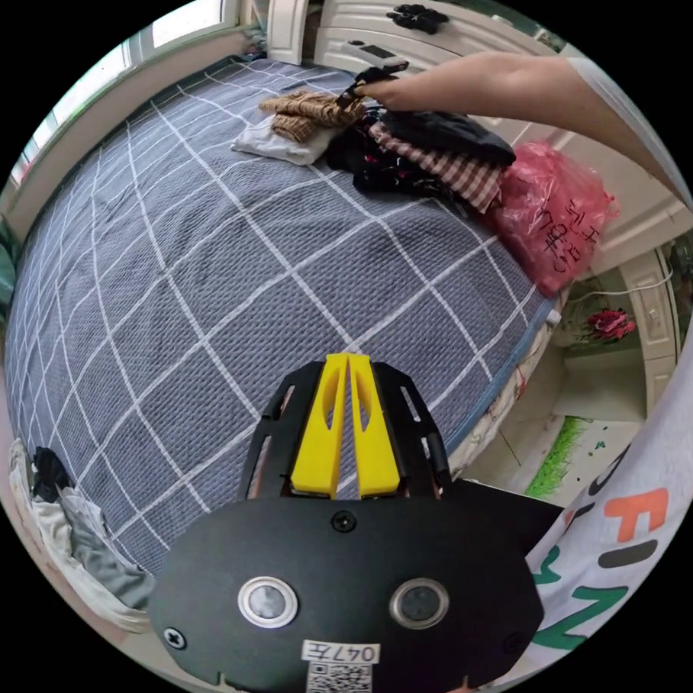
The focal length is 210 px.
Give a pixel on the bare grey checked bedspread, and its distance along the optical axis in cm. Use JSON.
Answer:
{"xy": [169, 290], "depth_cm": 30.3}

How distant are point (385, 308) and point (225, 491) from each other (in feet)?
1.321

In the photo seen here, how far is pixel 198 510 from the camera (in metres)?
0.244

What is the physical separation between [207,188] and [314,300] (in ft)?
1.220

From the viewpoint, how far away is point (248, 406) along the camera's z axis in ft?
0.977

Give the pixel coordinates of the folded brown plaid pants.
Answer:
[306,110]

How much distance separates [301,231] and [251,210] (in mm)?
114

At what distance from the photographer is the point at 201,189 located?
333mm

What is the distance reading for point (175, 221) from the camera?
316 millimetres

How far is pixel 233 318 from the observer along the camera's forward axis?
313mm

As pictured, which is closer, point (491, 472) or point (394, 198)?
point (394, 198)

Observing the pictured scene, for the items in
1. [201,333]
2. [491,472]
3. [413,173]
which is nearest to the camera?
[201,333]

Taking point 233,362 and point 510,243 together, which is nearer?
point 233,362

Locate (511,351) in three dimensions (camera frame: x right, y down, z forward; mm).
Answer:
(349, 7, 373)

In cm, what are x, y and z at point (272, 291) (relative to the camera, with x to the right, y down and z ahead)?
(-11.8, -8.9, 32.4)

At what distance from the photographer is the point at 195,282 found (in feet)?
1.017

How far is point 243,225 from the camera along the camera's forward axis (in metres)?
0.333

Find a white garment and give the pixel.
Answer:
(272, 145)

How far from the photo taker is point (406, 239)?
1.203 feet

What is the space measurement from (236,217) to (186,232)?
0.109 metres
